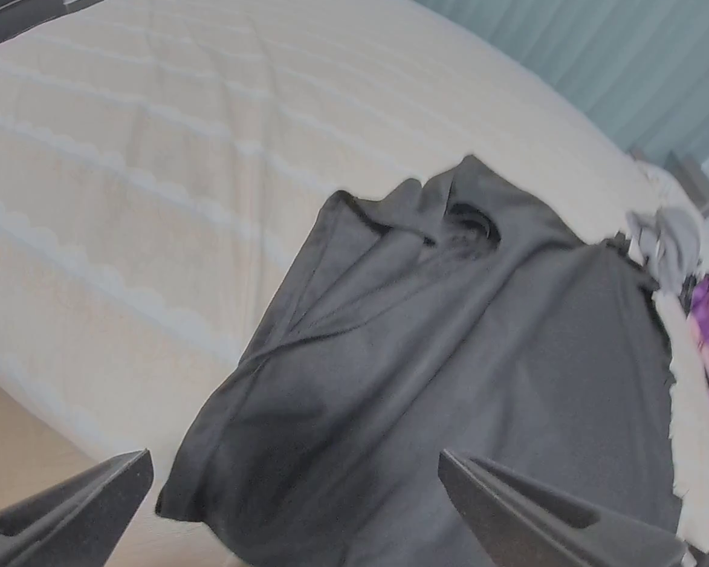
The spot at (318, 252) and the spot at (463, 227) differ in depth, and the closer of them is the spot at (318, 252).
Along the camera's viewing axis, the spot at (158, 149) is 19.8 centimetres out.
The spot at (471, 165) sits 32.9 centimetres from the camera.
